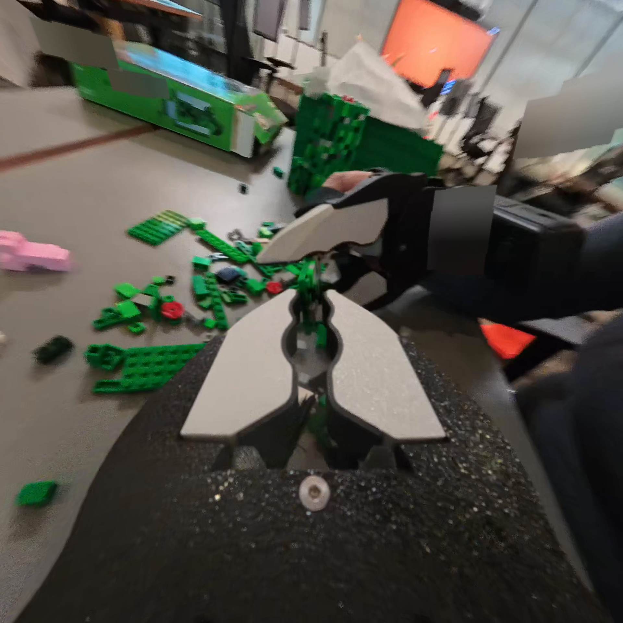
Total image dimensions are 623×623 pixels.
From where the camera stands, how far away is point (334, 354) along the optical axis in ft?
0.341

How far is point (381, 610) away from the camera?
37mm

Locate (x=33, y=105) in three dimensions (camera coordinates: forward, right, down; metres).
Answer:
(0.380, -0.404, -0.299)

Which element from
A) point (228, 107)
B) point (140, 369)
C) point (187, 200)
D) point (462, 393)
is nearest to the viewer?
point (462, 393)

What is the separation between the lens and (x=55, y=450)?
13.8 centimetres

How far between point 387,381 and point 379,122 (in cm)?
52.7

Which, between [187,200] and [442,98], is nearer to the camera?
[187,200]

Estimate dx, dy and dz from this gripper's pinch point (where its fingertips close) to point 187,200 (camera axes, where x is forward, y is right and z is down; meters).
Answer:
(0.194, -0.161, -0.134)

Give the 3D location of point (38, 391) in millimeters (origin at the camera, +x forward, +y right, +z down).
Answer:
(153, -159, 47)

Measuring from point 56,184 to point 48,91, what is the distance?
0.309m

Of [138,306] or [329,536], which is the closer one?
[329,536]

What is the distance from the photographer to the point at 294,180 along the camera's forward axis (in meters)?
0.444

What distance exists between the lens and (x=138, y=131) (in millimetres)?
432

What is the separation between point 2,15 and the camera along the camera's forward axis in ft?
5.135

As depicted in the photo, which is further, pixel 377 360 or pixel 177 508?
pixel 377 360

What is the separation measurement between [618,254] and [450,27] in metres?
6.114

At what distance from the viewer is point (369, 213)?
0.168 m

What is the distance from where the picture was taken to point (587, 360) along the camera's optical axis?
0.260m

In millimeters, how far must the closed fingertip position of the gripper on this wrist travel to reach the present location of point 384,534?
111

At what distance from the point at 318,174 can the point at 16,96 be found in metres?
0.458

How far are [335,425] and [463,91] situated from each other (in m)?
3.605

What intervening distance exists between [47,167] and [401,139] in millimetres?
518

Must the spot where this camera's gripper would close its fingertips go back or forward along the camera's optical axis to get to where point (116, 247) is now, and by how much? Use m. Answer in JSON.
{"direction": "forward", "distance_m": 0.103}

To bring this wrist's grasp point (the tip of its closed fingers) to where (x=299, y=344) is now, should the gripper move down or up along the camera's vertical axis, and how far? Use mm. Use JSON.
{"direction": "down", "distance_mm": 39}

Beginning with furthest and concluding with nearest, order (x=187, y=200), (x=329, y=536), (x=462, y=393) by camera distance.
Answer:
(x=187, y=200) → (x=462, y=393) → (x=329, y=536)

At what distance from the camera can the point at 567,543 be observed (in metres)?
0.189

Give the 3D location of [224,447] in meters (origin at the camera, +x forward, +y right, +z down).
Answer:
(0.061, -0.020, 0.032)
